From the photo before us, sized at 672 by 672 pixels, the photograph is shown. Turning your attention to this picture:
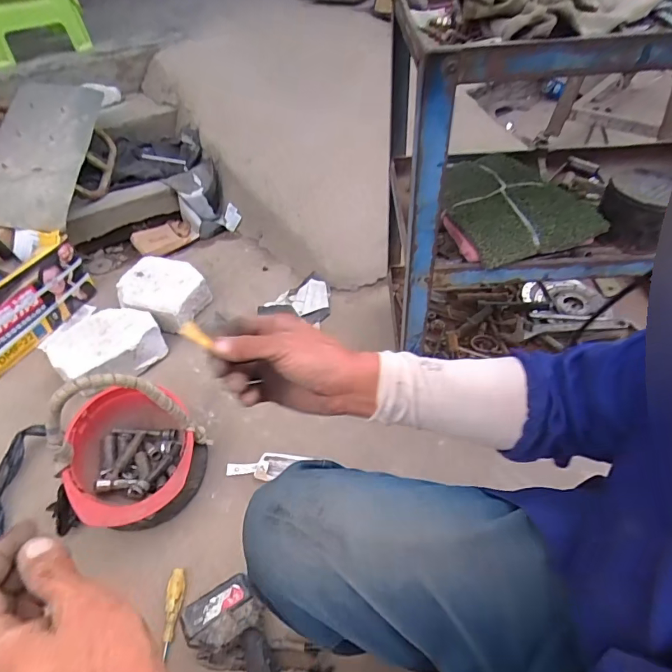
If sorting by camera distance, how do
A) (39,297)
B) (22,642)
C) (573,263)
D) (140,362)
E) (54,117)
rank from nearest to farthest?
(22,642) → (573,263) → (140,362) → (39,297) → (54,117)

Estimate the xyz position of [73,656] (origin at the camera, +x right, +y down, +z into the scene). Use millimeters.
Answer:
(-141, 171, 235)

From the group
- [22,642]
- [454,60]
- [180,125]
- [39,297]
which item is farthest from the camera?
[180,125]

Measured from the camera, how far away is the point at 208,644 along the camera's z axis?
65.3 cm

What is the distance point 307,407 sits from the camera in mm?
402

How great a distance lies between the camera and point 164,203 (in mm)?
1620

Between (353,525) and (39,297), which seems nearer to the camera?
(353,525)

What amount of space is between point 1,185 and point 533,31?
1.510m

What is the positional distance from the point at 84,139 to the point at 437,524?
5.696ft

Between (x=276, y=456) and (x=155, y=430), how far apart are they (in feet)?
0.857

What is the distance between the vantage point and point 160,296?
4.097 feet

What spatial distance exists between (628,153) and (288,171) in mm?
1038

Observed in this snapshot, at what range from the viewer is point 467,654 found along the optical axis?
380 millimetres

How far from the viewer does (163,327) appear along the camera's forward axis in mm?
1221

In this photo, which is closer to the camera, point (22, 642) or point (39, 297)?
point (22, 642)

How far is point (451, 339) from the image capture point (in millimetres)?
1051

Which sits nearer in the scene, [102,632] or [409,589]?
[102,632]

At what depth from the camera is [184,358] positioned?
1.175m

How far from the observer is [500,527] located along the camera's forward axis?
15.36 inches

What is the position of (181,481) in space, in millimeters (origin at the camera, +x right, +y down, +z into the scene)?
(-277, 262, 790)

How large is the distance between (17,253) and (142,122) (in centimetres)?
79.4

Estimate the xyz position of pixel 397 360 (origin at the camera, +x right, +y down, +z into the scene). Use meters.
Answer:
(0.058, 0.023, 0.409)

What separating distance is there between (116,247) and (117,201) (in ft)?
0.548
